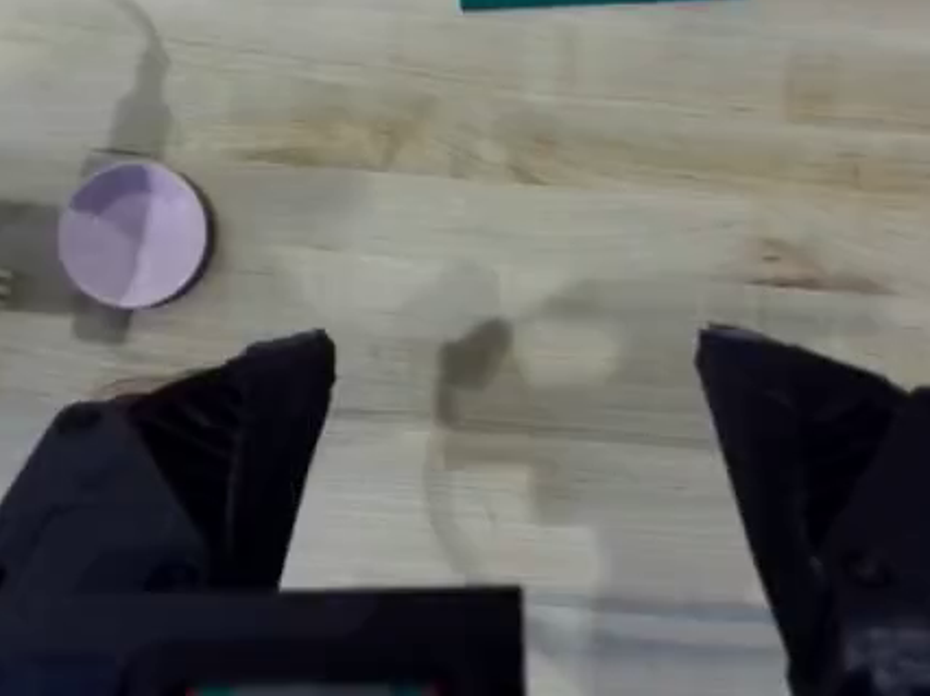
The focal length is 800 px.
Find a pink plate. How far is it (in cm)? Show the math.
Location: (134, 223)
Edges: (60, 235), (208, 235)
Apparent size = 208 - 60 = 148 px
True size ≈ 8.1 cm
Depth = focal length · true size / apparent size = 800 · 8.1 / 148 = 43.8 cm
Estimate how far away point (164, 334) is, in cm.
43.4
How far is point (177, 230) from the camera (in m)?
0.430
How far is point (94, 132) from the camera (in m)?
0.442
